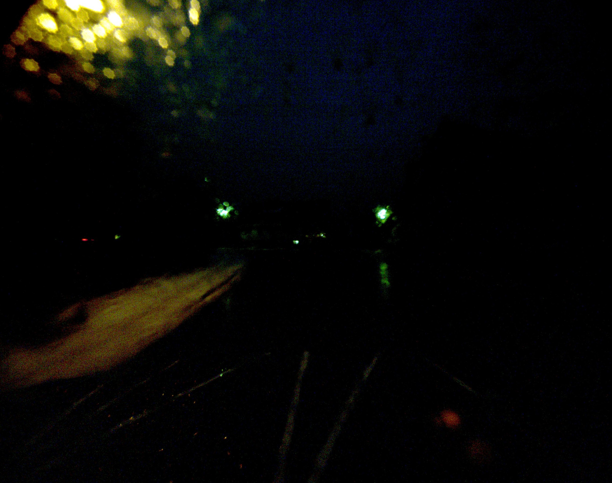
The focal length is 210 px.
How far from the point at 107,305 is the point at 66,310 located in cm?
68

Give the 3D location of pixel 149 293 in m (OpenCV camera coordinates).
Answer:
(-4.52, 1.44, 6.17)

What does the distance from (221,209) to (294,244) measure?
19260 millimetres

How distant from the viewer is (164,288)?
6.88 meters

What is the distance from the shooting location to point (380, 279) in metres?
8.25

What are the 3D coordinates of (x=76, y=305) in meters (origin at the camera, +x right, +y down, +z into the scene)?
(-5.43, 1.45, 5.06)

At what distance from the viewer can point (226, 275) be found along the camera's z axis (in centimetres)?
958

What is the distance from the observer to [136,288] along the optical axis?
6.83m

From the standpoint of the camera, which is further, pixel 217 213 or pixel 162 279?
pixel 217 213

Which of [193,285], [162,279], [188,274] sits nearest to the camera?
[193,285]

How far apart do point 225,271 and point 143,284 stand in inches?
160

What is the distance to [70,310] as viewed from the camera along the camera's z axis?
198 inches

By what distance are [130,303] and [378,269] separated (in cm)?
966

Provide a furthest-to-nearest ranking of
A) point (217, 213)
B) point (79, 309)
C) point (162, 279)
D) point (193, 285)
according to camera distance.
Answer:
1. point (217, 213)
2. point (162, 279)
3. point (193, 285)
4. point (79, 309)

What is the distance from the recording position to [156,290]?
21.4 ft

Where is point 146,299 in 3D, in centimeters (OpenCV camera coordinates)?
(-425, 148, 571)

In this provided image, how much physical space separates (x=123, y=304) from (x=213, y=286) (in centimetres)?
259

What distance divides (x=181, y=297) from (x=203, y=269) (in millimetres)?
5419

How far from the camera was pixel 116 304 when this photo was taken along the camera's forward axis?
5.25 meters

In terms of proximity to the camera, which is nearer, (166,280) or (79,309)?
(79,309)

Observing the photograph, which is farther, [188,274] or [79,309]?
[188,274]

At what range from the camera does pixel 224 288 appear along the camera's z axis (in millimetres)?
7658

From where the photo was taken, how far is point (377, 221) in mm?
57745
